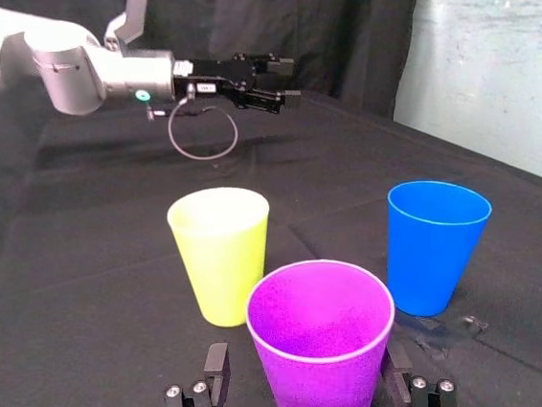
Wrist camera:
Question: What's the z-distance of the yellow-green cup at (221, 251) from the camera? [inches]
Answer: 8.6 inches.

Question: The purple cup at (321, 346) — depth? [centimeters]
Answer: 19.1 centimeters.

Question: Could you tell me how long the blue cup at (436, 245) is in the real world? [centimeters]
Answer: 9.4 centimeters.

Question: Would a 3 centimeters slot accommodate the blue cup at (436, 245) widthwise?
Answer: Nope.

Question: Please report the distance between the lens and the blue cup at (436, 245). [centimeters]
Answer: 22.6 centimeters.

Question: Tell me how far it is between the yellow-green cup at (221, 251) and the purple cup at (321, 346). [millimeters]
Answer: 77 millimeters.

